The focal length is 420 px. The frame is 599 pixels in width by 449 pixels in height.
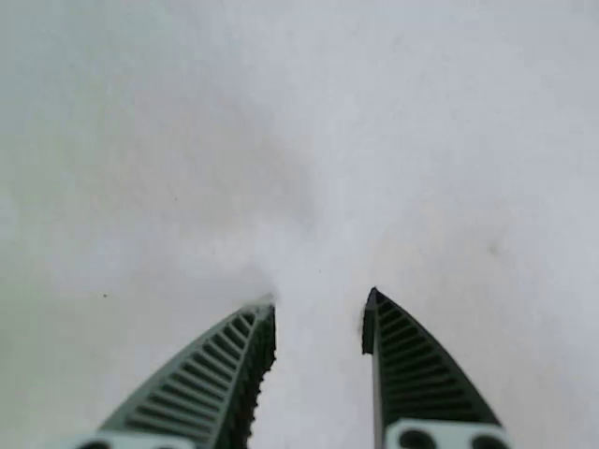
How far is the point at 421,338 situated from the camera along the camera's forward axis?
0.108m

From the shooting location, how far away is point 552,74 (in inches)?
6.50

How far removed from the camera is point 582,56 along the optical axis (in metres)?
0.167

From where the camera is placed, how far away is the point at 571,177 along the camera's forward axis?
168 millimetres

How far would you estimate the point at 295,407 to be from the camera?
158mm

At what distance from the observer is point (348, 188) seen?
157 mm

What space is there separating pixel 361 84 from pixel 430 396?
11.0 centimetres

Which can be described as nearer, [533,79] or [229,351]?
[229,351]

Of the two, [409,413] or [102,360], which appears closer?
[409,413]

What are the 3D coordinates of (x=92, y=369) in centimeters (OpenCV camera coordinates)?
(-7.2, 4.9, 14.7)

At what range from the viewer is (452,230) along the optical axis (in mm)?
163

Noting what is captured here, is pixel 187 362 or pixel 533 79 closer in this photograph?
pixel 187 362

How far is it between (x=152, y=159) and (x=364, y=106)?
78 millimetres

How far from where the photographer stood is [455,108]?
16.0cm

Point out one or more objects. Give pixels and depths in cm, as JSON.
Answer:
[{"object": "table", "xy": [281, 140], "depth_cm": 15.2}]

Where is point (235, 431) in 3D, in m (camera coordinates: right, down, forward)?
(-0.013, 0.042, 0.088)

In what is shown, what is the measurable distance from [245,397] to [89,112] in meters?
0.107

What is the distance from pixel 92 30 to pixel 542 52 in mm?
165
